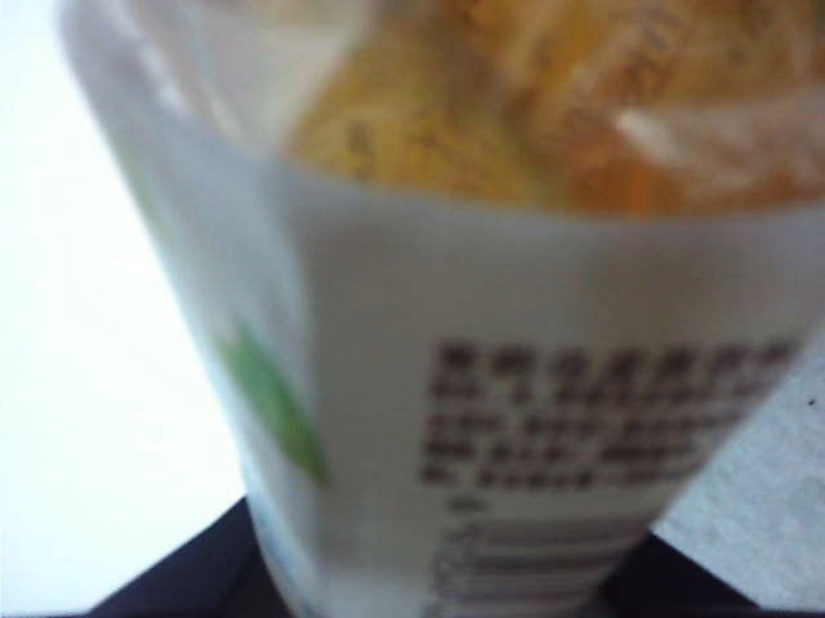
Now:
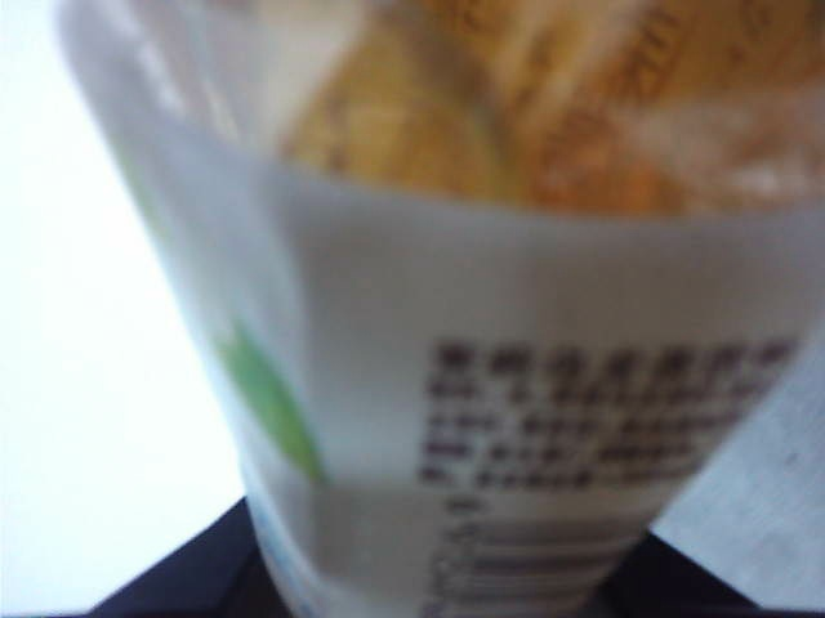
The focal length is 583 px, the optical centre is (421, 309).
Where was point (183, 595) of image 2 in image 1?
on the gripper
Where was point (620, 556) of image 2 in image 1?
on the gripper
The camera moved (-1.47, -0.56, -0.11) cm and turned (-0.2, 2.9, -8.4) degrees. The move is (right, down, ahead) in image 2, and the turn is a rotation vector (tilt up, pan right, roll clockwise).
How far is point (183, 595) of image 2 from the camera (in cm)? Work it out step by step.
In image 1: it moves with the camera, so can't triangulate
Depth by eye ≈ 7.0 cm
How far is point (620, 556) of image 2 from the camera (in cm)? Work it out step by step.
In image 1: it moves with the camera, so can't triangulate
Depth by eye ≈ 7.6 cm
